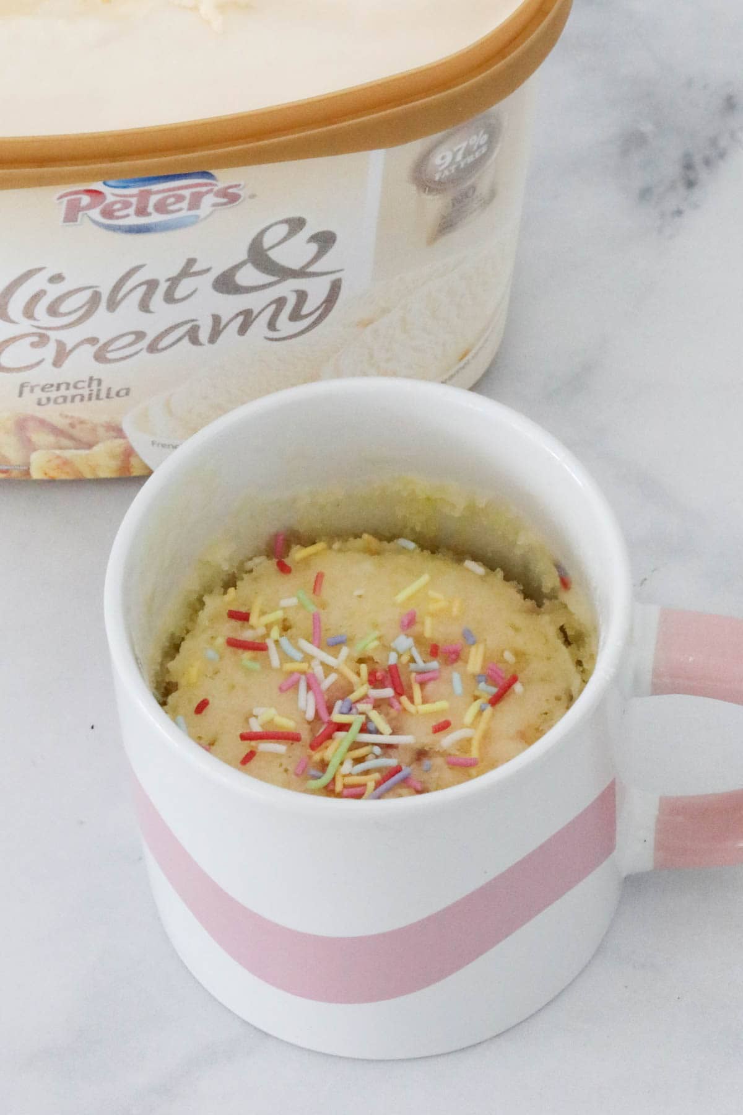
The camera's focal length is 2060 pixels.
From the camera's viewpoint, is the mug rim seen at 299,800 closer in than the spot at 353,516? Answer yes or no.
yes
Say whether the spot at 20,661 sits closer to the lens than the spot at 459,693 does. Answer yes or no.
no
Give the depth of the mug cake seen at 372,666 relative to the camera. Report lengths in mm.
That's 357 mm.
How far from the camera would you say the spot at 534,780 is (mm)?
302 mm or so.
